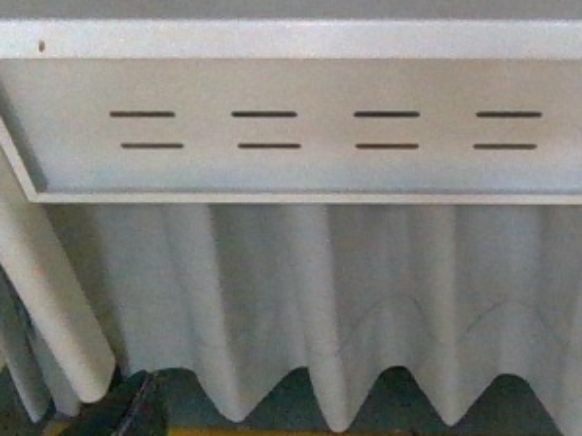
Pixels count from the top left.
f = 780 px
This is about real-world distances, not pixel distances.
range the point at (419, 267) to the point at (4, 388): 419 millimetres.
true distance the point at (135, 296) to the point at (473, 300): 326 millimetres.
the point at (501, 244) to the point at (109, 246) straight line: 360 millimetres.
